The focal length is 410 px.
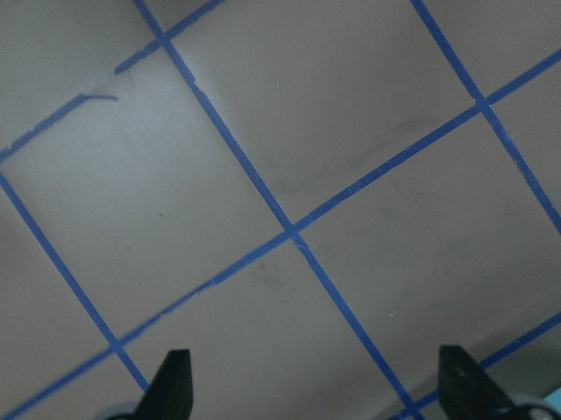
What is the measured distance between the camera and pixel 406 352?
1.467 feet

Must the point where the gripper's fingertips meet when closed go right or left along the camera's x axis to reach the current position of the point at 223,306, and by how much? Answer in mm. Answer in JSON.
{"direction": "left", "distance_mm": 77}

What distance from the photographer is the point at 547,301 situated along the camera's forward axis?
1.428 ft

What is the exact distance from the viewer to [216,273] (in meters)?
0.452

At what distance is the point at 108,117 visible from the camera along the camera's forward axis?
446 mm

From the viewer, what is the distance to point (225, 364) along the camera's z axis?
45.9 cm

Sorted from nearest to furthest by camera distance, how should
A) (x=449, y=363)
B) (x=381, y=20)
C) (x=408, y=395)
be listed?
1. (x=449, y=363)
2. (x=381, y=20)
3. (x=408, y=395)

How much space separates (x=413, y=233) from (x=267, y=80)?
0.741 ft

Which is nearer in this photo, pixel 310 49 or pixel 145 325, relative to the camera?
pixel 310 49

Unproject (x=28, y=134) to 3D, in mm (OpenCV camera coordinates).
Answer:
(-283, -85, 452)

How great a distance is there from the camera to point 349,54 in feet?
1.401

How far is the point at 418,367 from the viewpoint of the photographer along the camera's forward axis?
448mm

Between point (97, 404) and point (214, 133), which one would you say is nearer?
point (214, 133)

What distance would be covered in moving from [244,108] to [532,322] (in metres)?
0.387

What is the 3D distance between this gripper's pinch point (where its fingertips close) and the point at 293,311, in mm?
296

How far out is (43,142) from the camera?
0.452 m

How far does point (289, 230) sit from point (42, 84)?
1.038 feet

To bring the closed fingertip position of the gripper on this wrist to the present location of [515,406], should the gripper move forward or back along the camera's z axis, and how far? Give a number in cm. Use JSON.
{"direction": "back", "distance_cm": 5.2}

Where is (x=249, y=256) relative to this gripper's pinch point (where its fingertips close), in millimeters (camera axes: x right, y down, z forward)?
(-48, -6, 289)

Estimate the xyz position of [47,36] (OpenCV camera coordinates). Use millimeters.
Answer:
(-256, -190, 443)

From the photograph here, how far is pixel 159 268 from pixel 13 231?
0.173 metres

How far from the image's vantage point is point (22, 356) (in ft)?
1.546

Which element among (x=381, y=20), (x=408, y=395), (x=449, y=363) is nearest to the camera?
(x=449, y=363)

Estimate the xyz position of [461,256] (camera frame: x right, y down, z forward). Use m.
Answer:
(0.192, 0.050, 0.437)

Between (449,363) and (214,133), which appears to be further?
(214,133)

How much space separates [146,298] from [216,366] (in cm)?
10.9

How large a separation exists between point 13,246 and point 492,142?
539mm
